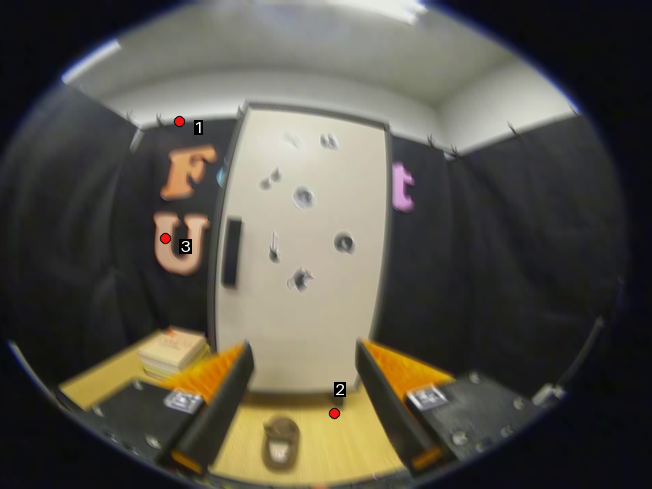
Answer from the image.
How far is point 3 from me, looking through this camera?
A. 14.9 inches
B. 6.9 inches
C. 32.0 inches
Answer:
C
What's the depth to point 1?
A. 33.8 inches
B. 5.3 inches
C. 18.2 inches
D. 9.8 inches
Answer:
A
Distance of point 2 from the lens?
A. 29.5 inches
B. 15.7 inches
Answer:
B
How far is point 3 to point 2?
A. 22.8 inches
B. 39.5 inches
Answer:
B
